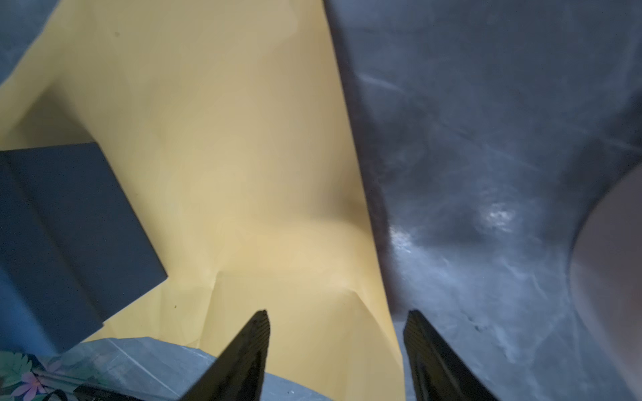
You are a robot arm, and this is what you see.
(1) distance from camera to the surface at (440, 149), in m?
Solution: 0.105
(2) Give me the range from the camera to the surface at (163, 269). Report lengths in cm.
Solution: 20.3
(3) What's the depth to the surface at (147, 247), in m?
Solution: 0.194
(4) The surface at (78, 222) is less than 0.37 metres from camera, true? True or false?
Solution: True
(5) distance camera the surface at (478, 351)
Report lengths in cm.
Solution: 13.1
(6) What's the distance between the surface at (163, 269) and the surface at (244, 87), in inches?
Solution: 7.0
